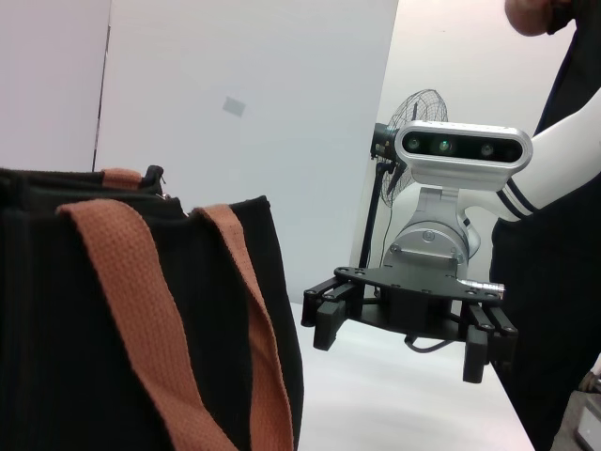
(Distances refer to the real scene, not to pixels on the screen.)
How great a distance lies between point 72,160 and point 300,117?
33.4 centimetres

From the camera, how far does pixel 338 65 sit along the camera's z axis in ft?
2.644

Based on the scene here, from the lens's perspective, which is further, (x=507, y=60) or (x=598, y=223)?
(x=507, y=60)

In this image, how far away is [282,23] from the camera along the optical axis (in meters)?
0.808

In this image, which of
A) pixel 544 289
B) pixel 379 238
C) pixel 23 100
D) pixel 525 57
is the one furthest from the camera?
pixel 379 238

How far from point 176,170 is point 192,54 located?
0.172 m

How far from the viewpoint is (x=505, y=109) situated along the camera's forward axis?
2.601 metres

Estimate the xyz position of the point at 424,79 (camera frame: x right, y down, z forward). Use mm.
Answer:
(602, -685, 2651)

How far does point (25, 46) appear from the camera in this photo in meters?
0.691

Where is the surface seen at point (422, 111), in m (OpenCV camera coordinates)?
(0.597, -0.545, 2.681)

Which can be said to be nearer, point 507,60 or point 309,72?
point 309,72

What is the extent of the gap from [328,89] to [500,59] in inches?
80.24

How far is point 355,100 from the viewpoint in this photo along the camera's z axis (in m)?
0.811

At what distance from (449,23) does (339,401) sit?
238.0cm

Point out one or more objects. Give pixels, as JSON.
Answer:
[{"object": "bag", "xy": [56, 349]}]

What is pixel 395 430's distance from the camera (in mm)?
540

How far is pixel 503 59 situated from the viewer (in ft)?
8.432

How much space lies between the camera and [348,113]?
815 millimetres
